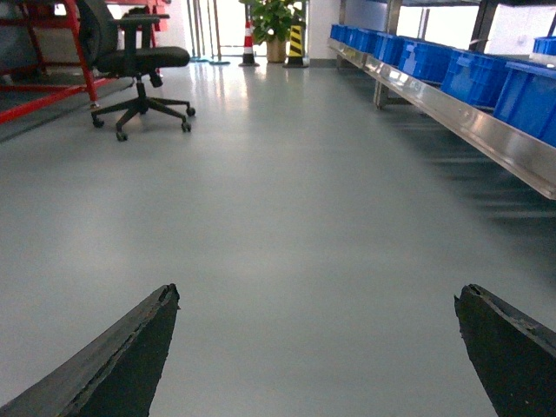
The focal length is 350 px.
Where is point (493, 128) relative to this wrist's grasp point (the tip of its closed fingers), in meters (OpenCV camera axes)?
(0.603, -0.280, 0.912)

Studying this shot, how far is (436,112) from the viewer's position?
53.68 inches

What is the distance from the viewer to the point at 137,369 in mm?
80

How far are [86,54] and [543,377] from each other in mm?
2357

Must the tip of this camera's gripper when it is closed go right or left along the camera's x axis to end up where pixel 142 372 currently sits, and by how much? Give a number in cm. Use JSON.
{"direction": "left", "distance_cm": 4.3}

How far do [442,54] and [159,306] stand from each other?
5.810 feet

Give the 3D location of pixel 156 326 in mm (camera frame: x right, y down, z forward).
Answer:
(-32, 28, 87)

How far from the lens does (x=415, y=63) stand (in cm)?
162.9

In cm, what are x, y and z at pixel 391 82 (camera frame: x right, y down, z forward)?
(57.8, -72.6, 188.0)

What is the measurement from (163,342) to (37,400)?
0.032m

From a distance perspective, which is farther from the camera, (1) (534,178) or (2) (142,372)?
(1) (534,178)

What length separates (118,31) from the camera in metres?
1.980

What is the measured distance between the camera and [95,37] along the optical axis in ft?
5.944

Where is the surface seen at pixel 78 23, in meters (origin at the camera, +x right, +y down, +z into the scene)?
(-1.455, -1.365, 2.440)

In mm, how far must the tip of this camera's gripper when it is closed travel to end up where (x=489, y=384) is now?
49

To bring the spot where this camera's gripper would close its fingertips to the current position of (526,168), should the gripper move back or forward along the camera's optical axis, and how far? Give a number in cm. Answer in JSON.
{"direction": "forward", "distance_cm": 79.0}

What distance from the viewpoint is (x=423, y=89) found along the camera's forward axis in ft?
4.874

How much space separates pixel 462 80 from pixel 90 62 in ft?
6.018

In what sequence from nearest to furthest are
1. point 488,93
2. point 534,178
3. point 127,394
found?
point 127,394 < point 534,178 < point 488,93

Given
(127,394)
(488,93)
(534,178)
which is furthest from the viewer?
(488,93)

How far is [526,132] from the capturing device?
3.081ft

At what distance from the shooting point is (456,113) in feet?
3.987

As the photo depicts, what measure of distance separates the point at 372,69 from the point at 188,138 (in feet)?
4.063

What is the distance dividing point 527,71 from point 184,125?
5.627 ft

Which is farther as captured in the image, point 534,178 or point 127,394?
point 534,178

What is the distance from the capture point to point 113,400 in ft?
0.236

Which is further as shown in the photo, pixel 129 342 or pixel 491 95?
pixel 491 95
